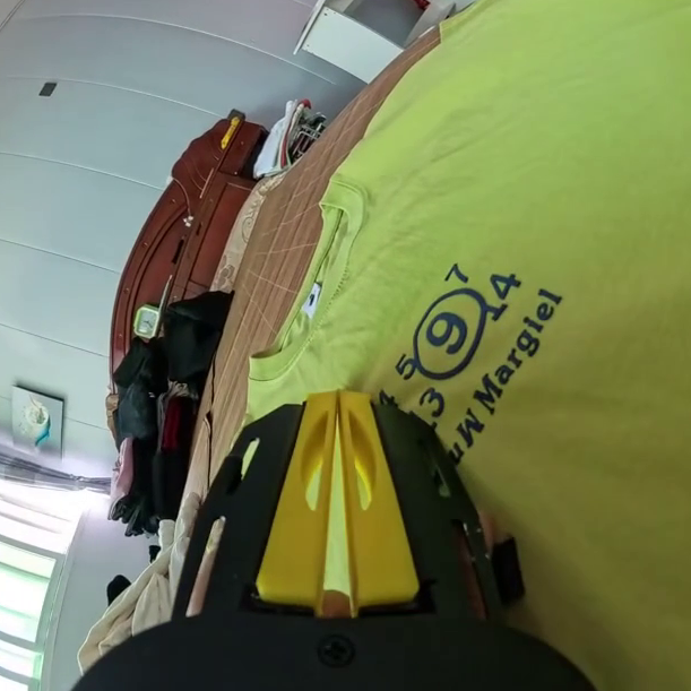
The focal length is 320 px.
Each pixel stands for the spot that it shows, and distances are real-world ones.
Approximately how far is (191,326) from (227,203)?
0.766 m

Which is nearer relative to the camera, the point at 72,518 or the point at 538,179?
the point at 538,179

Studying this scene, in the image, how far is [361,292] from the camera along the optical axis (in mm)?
221

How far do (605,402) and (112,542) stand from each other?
2.565 metres

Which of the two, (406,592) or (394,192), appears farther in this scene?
(394,192)

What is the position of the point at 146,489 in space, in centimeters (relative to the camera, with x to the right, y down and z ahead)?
(-76.2, 51.6, 98.4)

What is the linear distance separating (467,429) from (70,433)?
9.039 feet

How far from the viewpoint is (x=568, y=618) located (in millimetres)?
51

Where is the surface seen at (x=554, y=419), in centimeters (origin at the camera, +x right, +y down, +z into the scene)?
(6.3, 2.0, 8.3)

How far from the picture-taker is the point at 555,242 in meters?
0.102

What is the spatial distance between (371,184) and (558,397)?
0.831 ft

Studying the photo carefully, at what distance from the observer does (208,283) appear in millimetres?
1692

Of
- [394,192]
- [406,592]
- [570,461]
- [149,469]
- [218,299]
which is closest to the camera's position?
[406,592]

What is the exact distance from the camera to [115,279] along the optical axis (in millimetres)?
1701

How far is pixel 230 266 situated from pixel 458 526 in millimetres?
1729

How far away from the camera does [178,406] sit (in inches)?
51.69

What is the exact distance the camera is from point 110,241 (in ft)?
5.309

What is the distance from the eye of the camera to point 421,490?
3.05 inches

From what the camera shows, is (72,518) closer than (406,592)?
No

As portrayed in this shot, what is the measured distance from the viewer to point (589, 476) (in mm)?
67

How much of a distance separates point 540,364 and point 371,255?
15.7 centimetres

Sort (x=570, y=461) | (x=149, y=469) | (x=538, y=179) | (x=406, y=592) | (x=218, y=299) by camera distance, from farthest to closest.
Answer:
(x=218, y=299), (x=149, y=469), (x=538, y=179), (x=570, y=461), (x=406, y=592)

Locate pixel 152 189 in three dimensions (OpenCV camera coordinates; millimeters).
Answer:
(-1147, -997, 1641)
